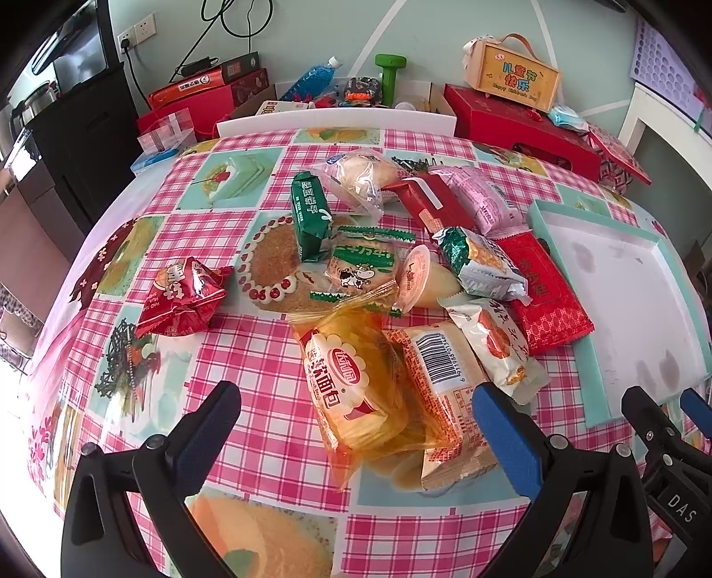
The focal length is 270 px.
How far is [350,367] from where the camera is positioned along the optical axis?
12.5 centimetres

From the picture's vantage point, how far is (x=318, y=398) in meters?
0.13

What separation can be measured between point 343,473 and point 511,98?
710mm

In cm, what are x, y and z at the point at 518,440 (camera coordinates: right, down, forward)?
(5.0, 4.2, 6.5)

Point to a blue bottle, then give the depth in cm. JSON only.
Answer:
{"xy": [311, 78], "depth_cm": 44.7}

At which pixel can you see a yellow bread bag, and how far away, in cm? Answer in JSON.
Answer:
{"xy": [352, 382], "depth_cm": 12.1}

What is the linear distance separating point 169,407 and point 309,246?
162 millimetres

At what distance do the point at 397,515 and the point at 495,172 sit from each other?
365 mm

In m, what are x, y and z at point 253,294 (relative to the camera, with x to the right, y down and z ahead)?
(-0.078, -0.008, 0.199)

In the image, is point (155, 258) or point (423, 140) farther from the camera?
point (423, 140)

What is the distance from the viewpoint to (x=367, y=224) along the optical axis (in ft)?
0.79

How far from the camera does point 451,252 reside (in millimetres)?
181

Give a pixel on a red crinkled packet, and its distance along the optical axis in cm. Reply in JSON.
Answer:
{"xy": [182, 298], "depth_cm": 15.3}

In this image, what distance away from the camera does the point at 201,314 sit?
0.16 meters

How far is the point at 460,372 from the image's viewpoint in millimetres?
135

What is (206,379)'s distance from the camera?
0.541 feet

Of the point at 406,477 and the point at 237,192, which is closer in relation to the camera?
the point at 406,477

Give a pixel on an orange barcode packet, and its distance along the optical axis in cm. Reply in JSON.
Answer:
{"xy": [444, 379], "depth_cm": 13.3}

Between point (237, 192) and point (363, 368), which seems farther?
point (237, 192)

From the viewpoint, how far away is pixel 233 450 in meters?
0.14

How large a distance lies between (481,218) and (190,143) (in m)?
0.59

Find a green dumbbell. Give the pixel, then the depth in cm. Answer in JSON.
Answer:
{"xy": [391, 73], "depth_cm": 44.9}
